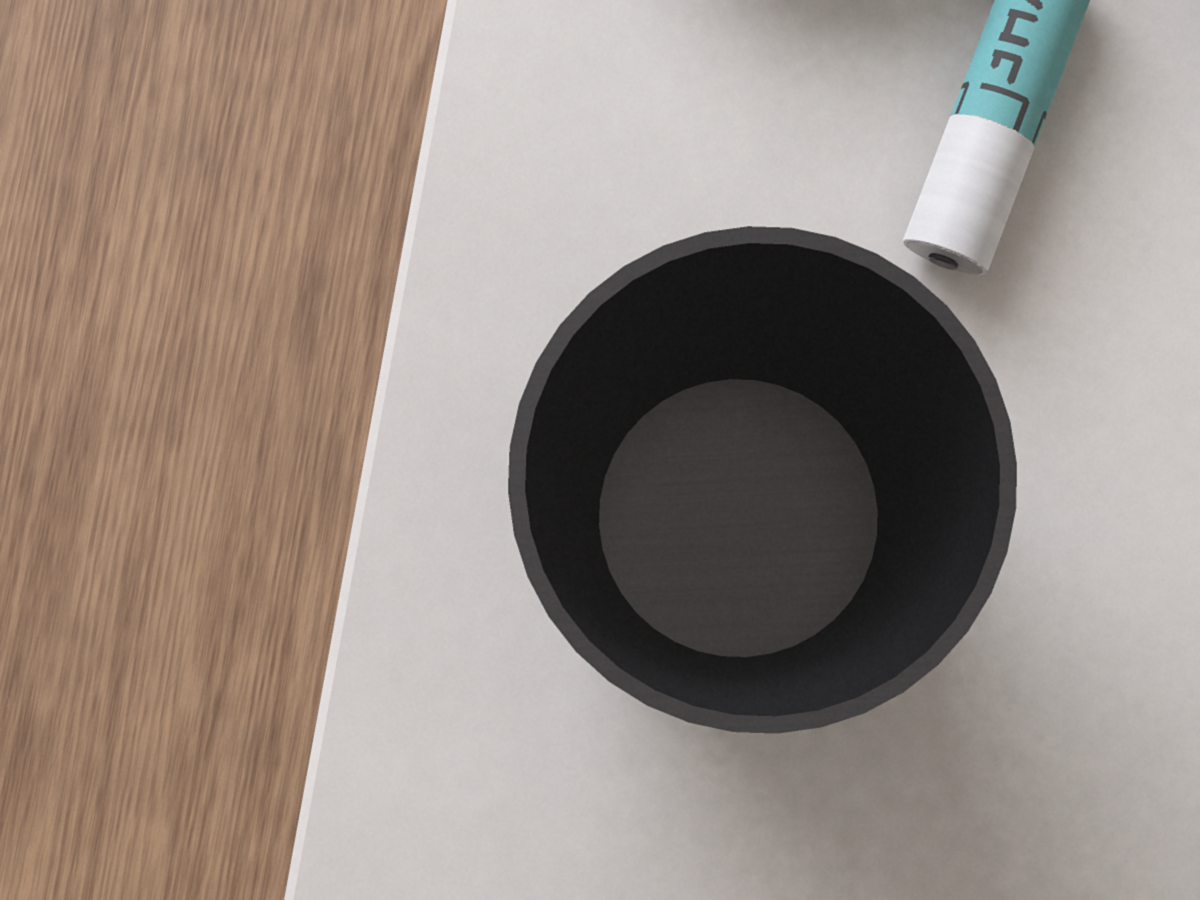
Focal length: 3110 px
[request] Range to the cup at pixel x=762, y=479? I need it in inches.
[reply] 24.8
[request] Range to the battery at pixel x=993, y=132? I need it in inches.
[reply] 24.6
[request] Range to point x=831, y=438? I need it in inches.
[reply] 24.9
